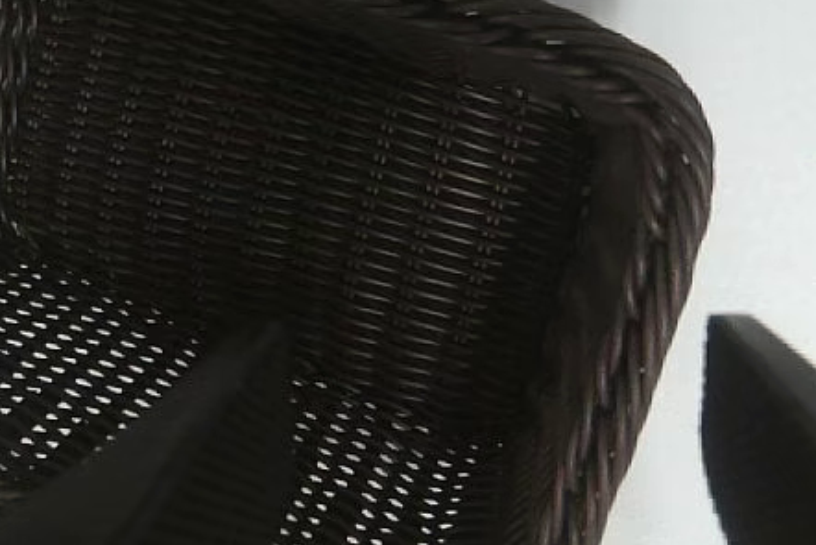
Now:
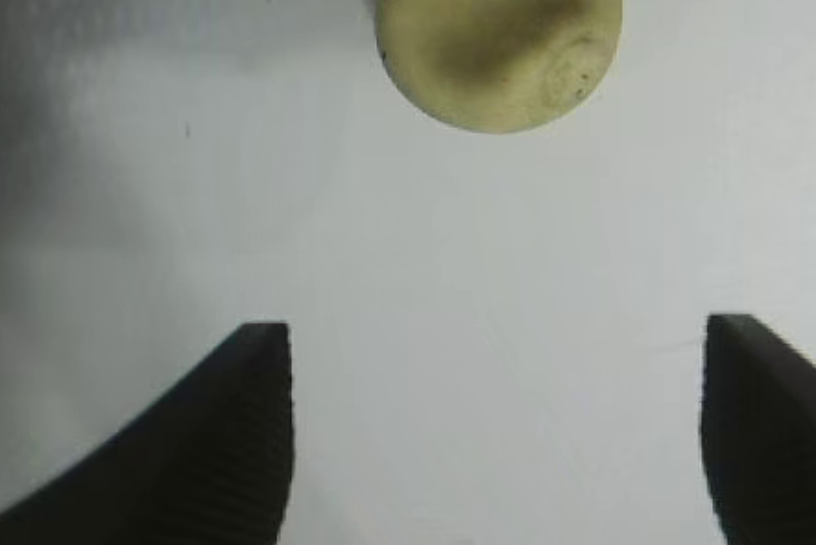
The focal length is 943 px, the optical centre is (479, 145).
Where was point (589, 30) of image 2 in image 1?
out of view
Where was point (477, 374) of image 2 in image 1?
out of view
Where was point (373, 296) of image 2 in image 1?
out of view
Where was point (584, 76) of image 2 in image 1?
out of view
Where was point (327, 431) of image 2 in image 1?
out of view
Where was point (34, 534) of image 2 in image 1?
on the gripper
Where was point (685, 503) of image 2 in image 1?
out of view
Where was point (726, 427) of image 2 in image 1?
on the gripper
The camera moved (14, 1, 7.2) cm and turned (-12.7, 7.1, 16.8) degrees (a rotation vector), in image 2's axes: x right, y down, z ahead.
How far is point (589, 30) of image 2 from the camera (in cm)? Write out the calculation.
Match in image 1: out of view, so can't triangulate
Depth by eye ≈ 22.0 cm
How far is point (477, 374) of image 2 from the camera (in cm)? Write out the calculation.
Match in image 1: out of view, so can't triangulate
Depth by eye ≈ 28.1 cm
